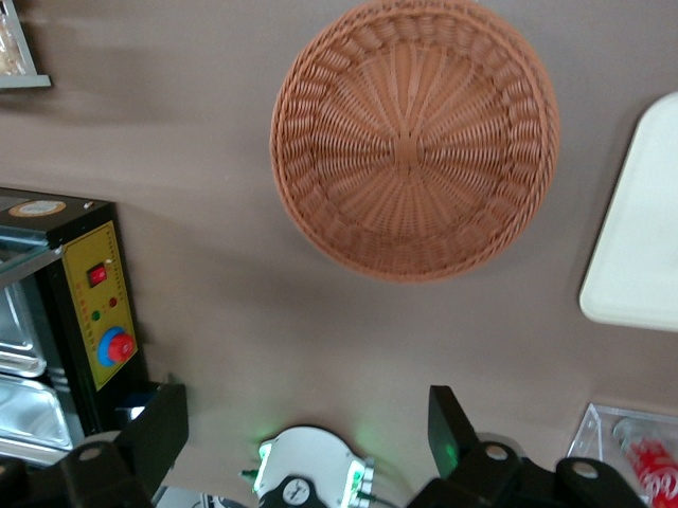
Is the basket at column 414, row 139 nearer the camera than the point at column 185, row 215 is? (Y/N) Y.
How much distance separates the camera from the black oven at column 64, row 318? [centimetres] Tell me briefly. Somewhere near 51.2 cm.
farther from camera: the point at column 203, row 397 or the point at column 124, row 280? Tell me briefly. That's the point at column 203, row 397.
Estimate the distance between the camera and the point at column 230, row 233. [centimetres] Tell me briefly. Maybe 56.4 cm.
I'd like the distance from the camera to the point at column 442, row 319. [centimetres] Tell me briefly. It's roughly 56.4 cm from the lens.
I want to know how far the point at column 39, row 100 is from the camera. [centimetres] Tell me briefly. It's 52.8 cm away.
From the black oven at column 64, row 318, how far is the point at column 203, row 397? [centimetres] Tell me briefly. Roughly 28.5 cm in a straight line.
